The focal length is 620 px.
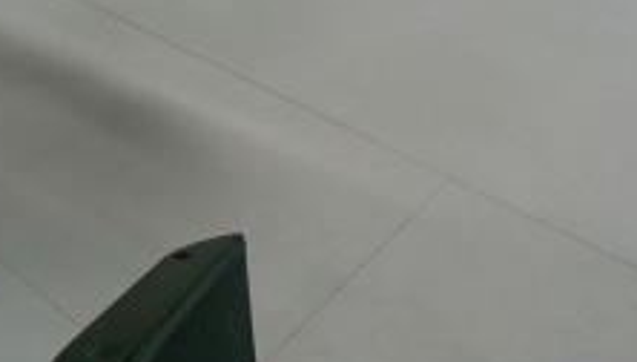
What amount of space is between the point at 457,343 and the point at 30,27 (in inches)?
8.36

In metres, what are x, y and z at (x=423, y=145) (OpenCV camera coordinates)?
(0.032, -0.011, 0.187)

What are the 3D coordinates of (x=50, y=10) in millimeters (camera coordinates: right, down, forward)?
(-104, -66, 275)

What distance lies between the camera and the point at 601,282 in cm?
14.3

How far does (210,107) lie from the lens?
0.214 m

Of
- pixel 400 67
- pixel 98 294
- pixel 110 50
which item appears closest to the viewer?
pixel 98 294

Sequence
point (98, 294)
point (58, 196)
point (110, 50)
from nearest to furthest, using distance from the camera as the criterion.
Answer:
1. point (98, 294)
2. point (58, 196)
3. point (110, 50)

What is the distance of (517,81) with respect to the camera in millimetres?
203

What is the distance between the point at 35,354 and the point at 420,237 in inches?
3.77

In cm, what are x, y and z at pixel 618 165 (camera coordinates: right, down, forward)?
(8.7, -0.5, 17.0)

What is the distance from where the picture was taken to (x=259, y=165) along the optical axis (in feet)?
0.626

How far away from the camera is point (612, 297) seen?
139mm

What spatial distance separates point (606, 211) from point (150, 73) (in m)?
0.160

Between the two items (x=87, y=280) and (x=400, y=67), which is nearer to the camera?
(x=87, y=280)

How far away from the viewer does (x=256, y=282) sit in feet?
0.523

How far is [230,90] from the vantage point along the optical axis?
0.219 metres

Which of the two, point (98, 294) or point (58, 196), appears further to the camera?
point (58, 196)

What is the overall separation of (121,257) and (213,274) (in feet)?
0.335

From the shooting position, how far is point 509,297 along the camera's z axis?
14.4 centimetres

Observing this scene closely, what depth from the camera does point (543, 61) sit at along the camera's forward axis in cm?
20.9

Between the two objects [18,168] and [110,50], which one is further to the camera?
[110,50]

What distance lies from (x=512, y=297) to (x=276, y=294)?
2.27 inches

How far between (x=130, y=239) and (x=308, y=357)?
0.208 ft
